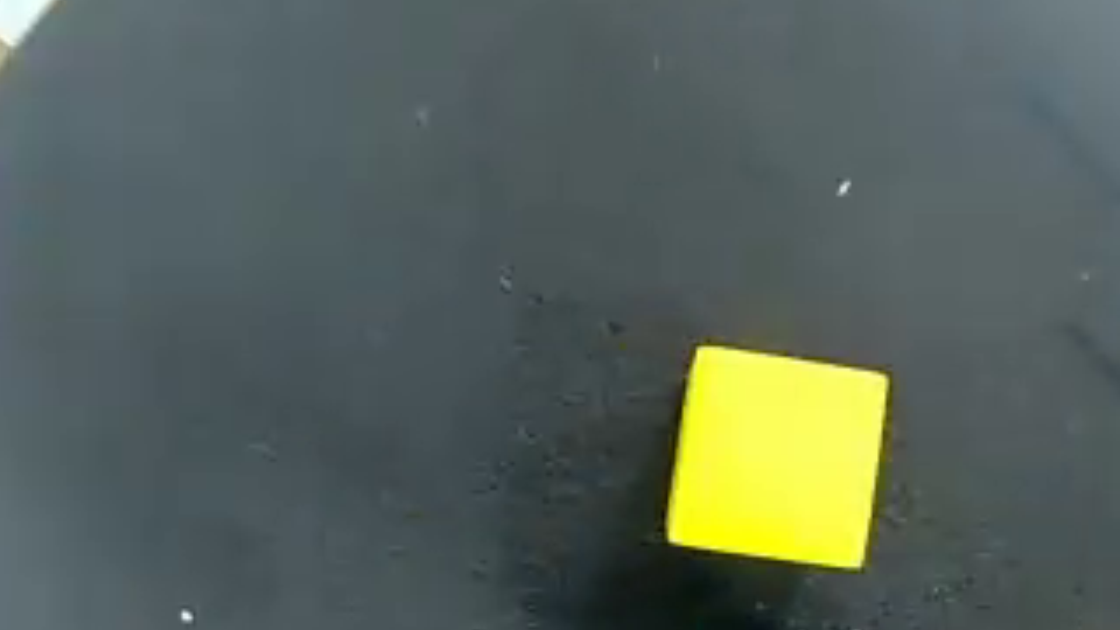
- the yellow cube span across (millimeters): 31
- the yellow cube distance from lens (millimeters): 109
